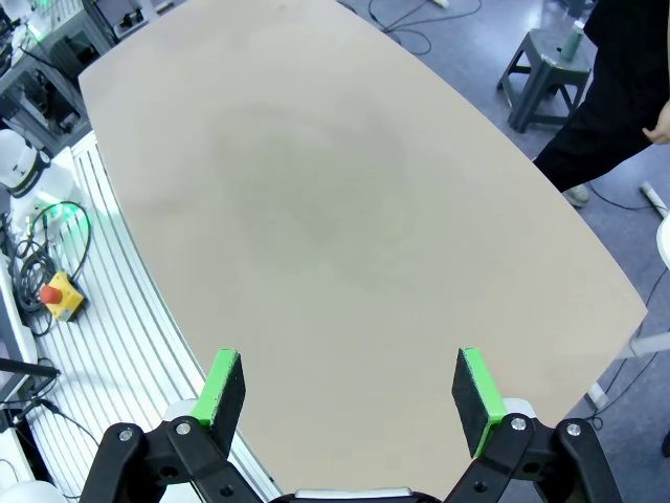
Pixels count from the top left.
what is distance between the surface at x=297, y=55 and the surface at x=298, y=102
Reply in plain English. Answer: roughly 12.9 cm
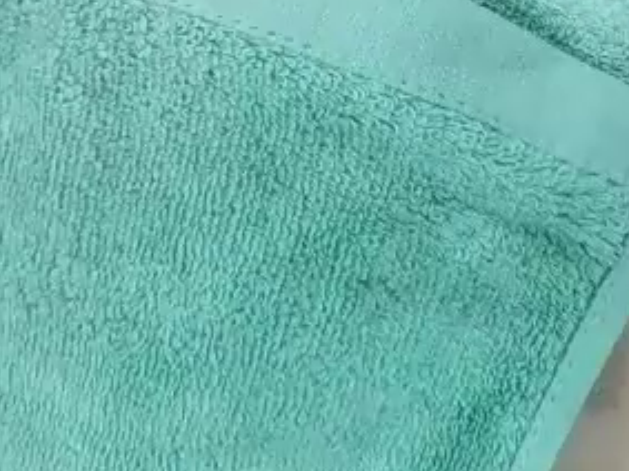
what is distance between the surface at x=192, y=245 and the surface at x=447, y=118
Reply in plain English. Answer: roughly 5.6 cm
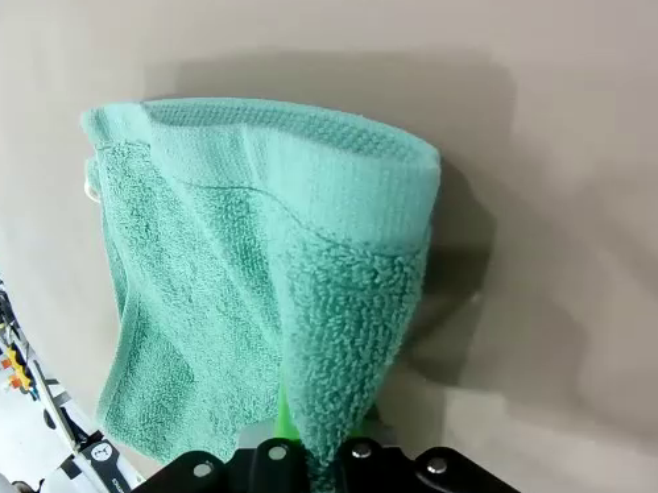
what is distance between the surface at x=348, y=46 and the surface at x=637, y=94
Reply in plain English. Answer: roughly 7.3 cm
